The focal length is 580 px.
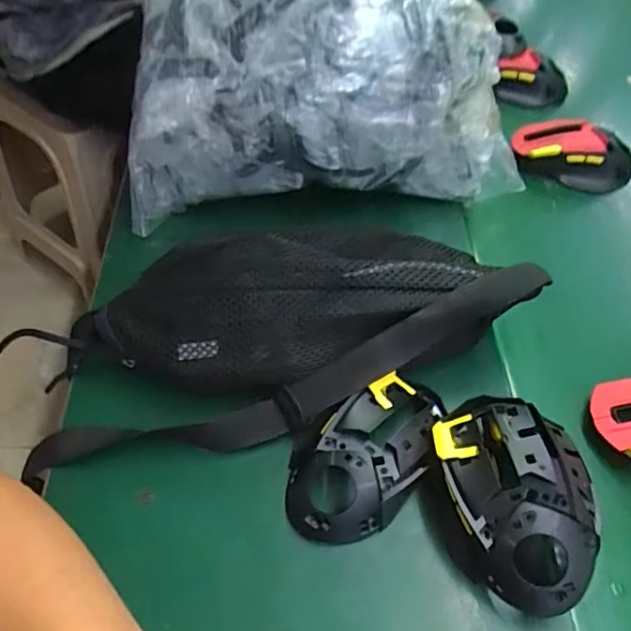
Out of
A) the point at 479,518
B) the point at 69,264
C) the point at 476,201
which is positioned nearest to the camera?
the point at 479,518

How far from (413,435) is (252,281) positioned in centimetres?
13.4

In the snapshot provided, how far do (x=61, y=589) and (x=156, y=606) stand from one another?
73mm

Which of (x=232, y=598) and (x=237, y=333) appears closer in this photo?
(x=232, y=598)

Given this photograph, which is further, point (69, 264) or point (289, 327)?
point (69, 264)

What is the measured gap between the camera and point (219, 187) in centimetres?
46.4

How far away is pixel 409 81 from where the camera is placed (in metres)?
0.417

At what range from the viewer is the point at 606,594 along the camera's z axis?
0.320 m

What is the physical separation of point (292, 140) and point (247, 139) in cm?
3.3

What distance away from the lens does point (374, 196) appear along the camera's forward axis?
1.609ft

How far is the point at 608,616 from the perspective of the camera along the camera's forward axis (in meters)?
0.315

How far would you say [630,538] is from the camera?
0.337 meters

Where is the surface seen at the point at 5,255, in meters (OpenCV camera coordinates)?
(-0.679, -0.130, 1.288)

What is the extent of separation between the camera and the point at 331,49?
0.402 meters

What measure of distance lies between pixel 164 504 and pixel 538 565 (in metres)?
0.210

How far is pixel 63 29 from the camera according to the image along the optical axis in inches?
30.75

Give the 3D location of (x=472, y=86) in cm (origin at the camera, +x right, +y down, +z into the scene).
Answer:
(11.8, -17.2, 44.4)

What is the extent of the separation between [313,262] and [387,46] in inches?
6.43

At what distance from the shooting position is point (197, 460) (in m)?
0.355

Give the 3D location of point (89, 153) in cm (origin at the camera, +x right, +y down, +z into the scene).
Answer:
(-38.6, -27.6, 101.3)

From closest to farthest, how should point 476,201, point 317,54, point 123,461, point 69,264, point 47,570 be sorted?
point 47,570
point 123,461
point 317,54
point 476,201
point 69,264

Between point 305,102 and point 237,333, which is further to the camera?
point 305,102

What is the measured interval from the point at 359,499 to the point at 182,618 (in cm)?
11.4
